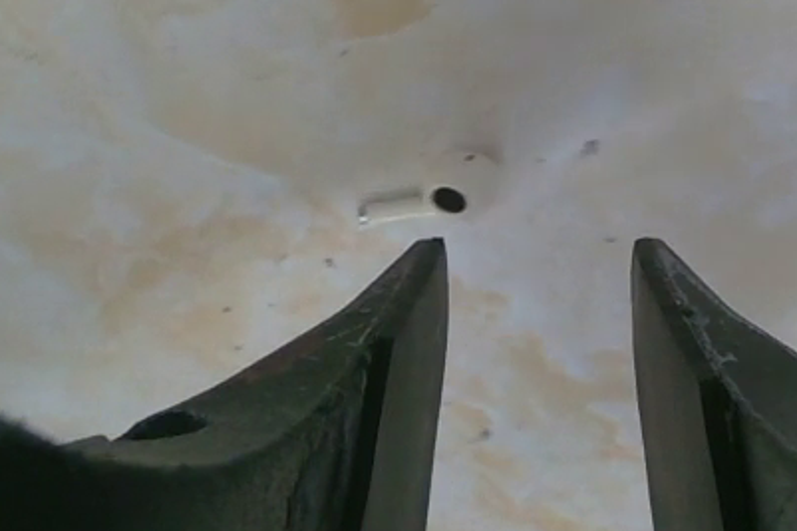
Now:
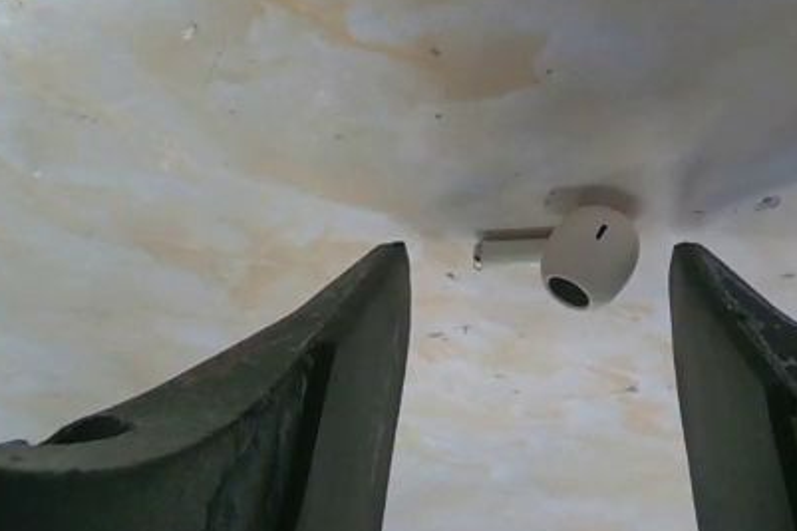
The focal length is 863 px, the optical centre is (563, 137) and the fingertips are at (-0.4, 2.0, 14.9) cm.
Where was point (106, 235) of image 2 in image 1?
out of view
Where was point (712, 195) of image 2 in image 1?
[550, 139]
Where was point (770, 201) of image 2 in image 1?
[592, 146]
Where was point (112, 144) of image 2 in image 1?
[47, 91]
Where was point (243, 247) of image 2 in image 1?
[135, 233]
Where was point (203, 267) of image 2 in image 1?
[84, 270]
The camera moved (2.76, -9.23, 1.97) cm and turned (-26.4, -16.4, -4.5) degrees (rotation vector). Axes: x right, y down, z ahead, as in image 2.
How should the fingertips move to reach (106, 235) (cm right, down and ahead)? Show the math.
Match in image 1: out of view, so can't triangulate
Depth ≈ 16.4 cm
Right of the camera = (x - centre x) · depth / focal length = (106 - 563) · 16.4 / 863 = -8.7 cm
Down from the camera = (y - centre y) · depth / focal length = (235 - 137) · 16.4 / 863 = 1.9 cm
From the fingertips = (right, down, depth) - fingertips = (-8.7, 1.9, 16.4) - (-0.4, 2.0, 14.9) = (-8.3, -0.1, 1.5) cm
Between the fingers? no
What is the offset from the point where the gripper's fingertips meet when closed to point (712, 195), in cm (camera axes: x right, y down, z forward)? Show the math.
Match in image 1: (550, 139)
Lens distortion: small
With the camera's turn undone = (550, 139) rotated by (26.4, 16.4, 4.5) degrees = (839, -291)
Disparity in y = -291 - 195 = -486 px
Pixels from centre = -291 - 137 = -428 px
Depth = (focal length · move down - pixels from centre · move ahead) / disparity = (863 · (-9.23) - (-428) · 1.97) / (-486) = (-7965.49 - (-843.16)) / (-486) = -7122.33 / (-486) = 14.7 cm
Right of the camera = (x - centre x) · depth / focal length = (712 - 563) · 14.7 / 863 = 2.5 cm
Down from the camera = (y - centre y) · depth / focal length = (195 - 137) · 14.7 / 863 = 1.0 cm
From the fingertips = (right, down, depth) - fingertips = (2.5, 1.0, 14.7) - (-0.4, 2.0, 14.9) = (2.9, -1.0, -0.2) cm
Between the fingers? maybe
